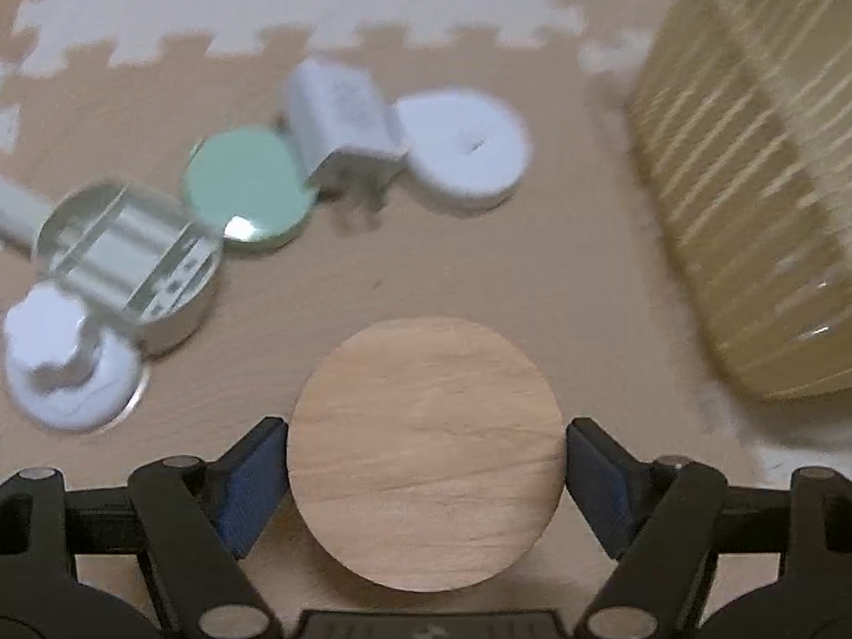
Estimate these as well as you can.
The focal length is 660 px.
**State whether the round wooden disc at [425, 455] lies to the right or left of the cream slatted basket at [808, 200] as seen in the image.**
left

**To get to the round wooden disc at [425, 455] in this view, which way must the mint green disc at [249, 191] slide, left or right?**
right

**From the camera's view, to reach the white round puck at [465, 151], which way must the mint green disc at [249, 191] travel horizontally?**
right

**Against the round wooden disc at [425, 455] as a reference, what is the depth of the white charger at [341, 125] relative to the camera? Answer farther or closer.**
farther

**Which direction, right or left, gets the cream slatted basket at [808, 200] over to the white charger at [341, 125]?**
left

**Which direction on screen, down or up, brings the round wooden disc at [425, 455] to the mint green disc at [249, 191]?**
up

